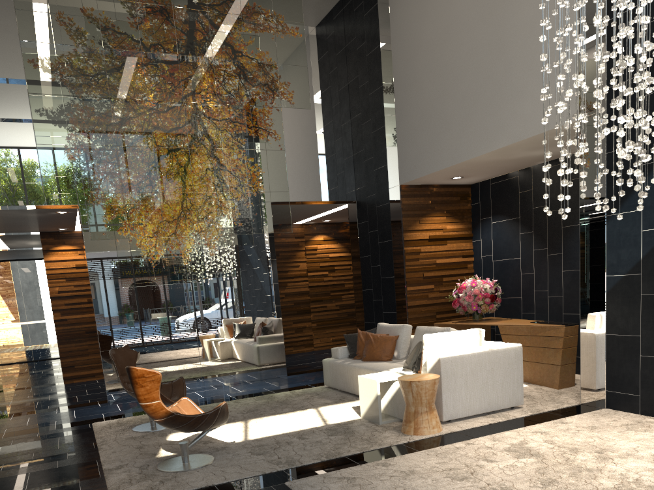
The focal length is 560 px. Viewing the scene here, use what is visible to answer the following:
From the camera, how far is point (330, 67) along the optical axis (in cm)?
997

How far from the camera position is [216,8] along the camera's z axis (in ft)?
27.1

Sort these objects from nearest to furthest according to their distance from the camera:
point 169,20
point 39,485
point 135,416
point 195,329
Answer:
point 39,485
point 135,416
point 169,20
point 195,329

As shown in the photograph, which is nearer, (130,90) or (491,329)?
(130,90)

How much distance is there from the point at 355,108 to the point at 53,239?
19.2 feet

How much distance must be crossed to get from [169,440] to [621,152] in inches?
180

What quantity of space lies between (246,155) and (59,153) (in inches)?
92.7

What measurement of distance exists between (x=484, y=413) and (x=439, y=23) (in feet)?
16.2

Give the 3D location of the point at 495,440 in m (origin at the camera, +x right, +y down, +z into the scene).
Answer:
(1.44, 1.63, 4.54)

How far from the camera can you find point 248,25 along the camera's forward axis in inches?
332

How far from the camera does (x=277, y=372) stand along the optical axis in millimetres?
9038

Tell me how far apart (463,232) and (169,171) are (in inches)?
176

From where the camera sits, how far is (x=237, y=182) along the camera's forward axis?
8.13 meters

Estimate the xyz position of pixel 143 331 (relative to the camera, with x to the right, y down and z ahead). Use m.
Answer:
(-2.71, 1.25, 8.24)

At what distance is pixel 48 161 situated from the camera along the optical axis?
717 centimetres

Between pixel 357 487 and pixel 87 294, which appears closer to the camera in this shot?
pixel 357 487

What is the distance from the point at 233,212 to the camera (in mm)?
8068

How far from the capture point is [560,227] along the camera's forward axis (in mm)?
7612

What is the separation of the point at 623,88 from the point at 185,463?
4198 mm

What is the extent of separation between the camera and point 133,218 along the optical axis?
7.50 m

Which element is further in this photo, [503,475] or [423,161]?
[423,161]

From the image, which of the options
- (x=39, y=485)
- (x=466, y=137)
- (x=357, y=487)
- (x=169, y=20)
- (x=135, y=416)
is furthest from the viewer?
(x=169, y=20)

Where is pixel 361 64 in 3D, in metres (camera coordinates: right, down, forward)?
(0.54, -2.71, 9.66)
